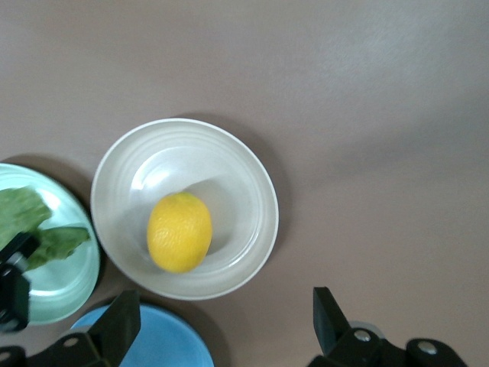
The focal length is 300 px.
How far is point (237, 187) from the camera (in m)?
0.30
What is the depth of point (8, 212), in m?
0.33
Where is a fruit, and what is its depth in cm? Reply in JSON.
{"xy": [180, 232], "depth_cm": 26.9}
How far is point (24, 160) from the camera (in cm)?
33.6
